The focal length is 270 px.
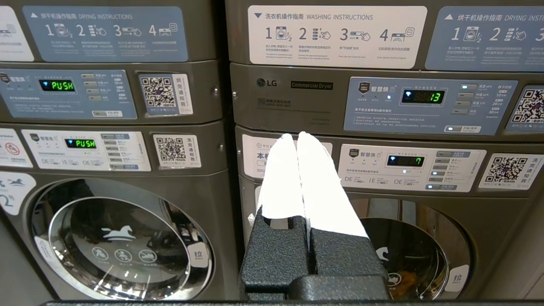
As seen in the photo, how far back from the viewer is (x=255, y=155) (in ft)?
2.003

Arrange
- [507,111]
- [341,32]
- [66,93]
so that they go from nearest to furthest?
[341,32]
[507,111]
[66,93]

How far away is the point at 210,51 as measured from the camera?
21.59 inches

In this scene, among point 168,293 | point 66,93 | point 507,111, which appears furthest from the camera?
point 168,293

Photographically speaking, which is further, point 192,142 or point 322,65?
point 192,142

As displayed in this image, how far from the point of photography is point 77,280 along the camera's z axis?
35.07 inches

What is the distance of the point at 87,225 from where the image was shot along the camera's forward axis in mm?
796

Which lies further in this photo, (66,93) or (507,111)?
(66,93)

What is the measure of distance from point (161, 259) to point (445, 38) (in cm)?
89.1

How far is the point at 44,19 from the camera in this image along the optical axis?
1.642 feet

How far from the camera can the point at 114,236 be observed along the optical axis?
2.645 ft

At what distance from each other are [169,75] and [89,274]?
0.766 meters

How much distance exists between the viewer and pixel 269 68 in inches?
19.97

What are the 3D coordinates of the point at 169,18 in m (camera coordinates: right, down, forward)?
(-0.188, -0.244, 0.499)

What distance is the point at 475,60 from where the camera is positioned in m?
0.462

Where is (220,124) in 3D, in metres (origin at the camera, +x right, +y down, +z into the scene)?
(-0.120, -0.065, 0.632)

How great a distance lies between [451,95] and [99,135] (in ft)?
2.364

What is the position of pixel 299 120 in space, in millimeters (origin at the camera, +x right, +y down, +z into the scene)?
(51, -65, 547)

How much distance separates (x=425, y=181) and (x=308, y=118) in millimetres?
289

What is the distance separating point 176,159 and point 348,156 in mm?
392

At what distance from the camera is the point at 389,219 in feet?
2.162

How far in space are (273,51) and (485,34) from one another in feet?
1.128

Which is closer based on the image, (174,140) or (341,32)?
(341,32)
